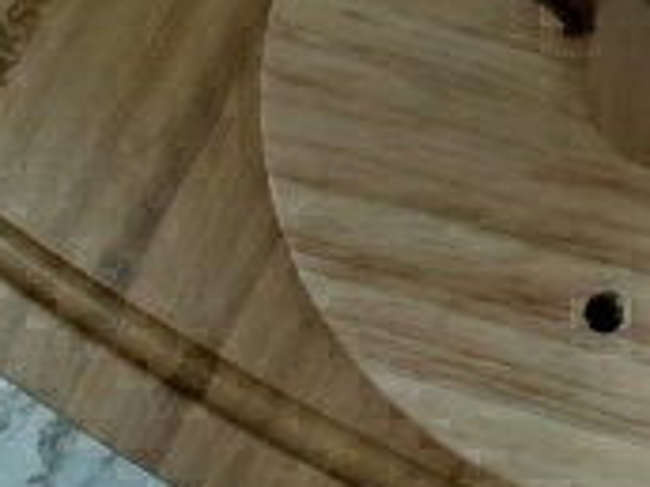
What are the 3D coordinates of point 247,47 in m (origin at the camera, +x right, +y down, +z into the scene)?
(-0.015, -0.039, 0.232)

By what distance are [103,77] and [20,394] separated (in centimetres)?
6.8

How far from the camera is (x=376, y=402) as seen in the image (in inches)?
8.47

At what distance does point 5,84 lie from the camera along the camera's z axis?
0.792 feet

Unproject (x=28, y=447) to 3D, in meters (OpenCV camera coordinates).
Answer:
(-0.060, 0.042, 0.248)

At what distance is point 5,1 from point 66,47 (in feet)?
0.054

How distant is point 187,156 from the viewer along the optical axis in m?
0.231

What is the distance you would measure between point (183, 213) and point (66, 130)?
0.098ft

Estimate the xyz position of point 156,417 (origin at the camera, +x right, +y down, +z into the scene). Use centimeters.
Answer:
(-3.1, 3.3, 22.4)

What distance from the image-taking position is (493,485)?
208 mm

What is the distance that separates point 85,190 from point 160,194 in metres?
0.015

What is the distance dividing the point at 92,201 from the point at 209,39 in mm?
39

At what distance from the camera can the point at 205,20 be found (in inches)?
9.23

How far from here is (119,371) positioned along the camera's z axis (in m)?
0.227

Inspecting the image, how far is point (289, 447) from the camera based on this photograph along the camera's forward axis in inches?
8.56

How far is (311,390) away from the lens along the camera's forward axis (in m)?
0.218

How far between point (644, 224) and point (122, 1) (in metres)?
0.119

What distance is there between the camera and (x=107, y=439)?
0.738 ft
